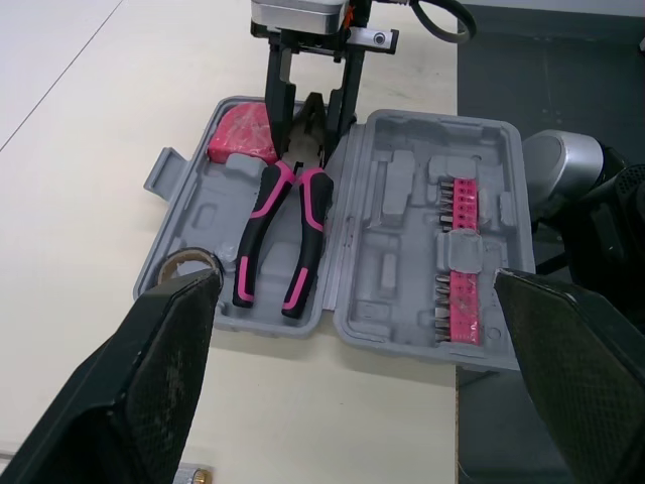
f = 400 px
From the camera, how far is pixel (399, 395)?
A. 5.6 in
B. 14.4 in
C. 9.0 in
C
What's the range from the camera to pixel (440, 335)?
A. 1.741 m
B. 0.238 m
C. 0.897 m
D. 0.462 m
B
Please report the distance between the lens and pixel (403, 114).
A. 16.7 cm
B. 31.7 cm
B
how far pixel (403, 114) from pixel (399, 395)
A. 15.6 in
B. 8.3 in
B
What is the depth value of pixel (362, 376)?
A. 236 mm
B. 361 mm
A
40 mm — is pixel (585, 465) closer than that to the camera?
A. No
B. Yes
A
